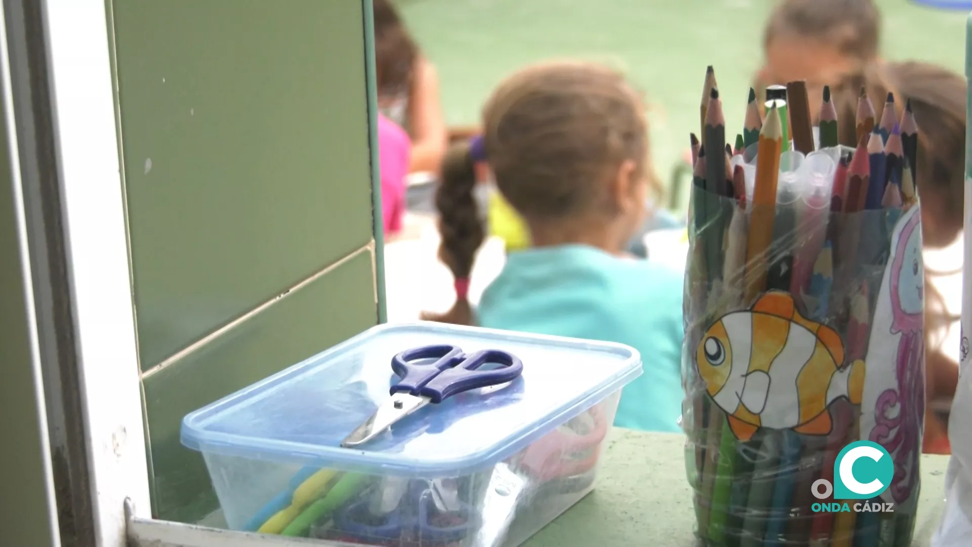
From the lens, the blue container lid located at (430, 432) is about 65.2 cm away.
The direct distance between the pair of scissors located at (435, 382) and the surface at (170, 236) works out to 13.0 cm.
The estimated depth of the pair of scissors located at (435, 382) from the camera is 68.1 cm.
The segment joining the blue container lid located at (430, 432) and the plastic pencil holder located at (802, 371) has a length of 15.5 cm.
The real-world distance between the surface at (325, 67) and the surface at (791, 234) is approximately 28.5 cm.
